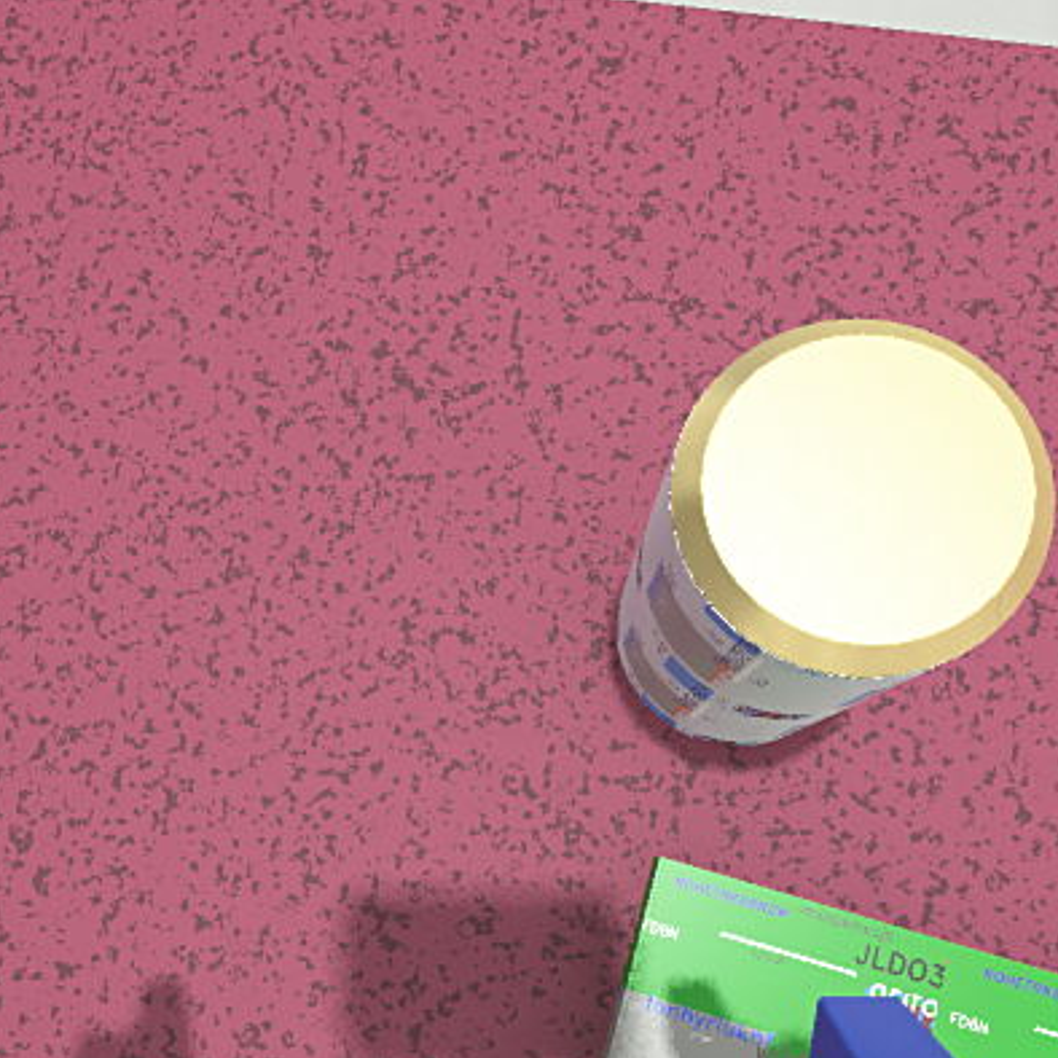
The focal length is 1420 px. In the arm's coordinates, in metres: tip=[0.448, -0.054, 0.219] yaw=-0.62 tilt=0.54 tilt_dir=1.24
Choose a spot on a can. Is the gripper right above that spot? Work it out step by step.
Can: pixel (831, 530)
Where the gripper would land: (450, 943)
Offset right in the picture ≈ 0.062 m
Offset up in the picture ≈ 0.065 m
Picture right, in the arm's axes = (cos(yaw), sin(yaw)) = (cos(-0.62), sin(-0.62)) = (0.814, -0.581)
Picture up, in the arm's axes = (-sin(yaw), cos(yaw)) = (0.581, 0.814)
Move = offset right · picture right + offset up · picture up = 0.062 · (0.814, -0.581) + 0.065 · (0.581, 0.814) = (0.088, 0.017) m
New position = tip + move = (0.448, -0.054) + (0.088, 0.017) = (0.536, -0.037) m
Distance to move = √(0.088² + 0.017²) = 0.090 m
Lined up (within 0.02 m)? 0.090 ≥ 0.02, so no
